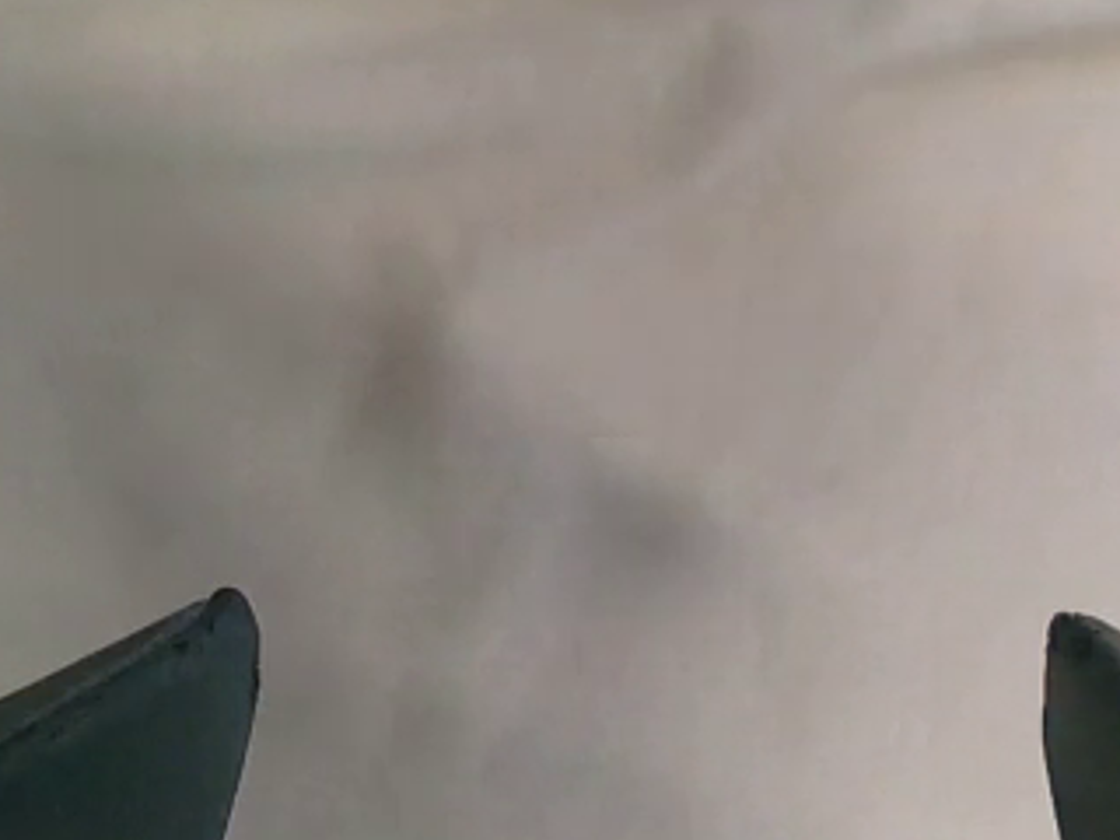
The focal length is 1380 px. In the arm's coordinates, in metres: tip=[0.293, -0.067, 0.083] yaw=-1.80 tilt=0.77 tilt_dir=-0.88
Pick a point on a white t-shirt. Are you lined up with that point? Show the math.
White t-shirt: at (684, 176)
Where the gripper would land if it went straight down: (424, 471)
Offset right in the image ≈ 0.044 m
Offset up in the image ≈ 0.043 m
Image right, in the arm's axes = (cos(yaw), sin(yaw)) = (cos(-1.80), sin(-1.80)) = (-0.227, -0.974)
Image up, in the arm's axes = (-sin(yaw), cos(yaw)) = (0.974, -0.227)
Move = offset right · image right + offset up · image up = 0.044 · (-0.227, -0.974) + 0.043 · (0.974, -0.227) = (0.032, -0.053) m
Goal = tip + move = (0.293, -0.067) + (0.032, -0.053) = (0.325, -0.120) m
Length of the move = √(0.032² + (-0.053)²) = 0.062 m
Lined up (within 0.02 m)? 0.062 ≥ 0.02, so no
